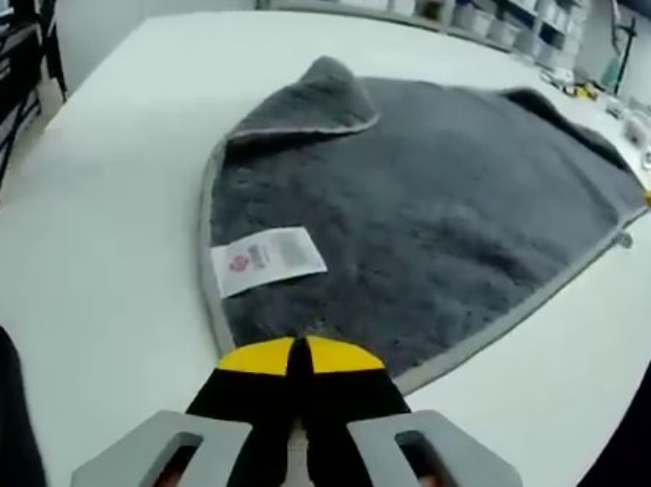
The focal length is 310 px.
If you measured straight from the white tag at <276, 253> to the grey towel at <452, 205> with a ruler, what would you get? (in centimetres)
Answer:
12.8
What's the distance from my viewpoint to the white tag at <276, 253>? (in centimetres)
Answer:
15.6
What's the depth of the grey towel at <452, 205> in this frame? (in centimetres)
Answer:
19.7
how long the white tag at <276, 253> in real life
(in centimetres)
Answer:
5.1
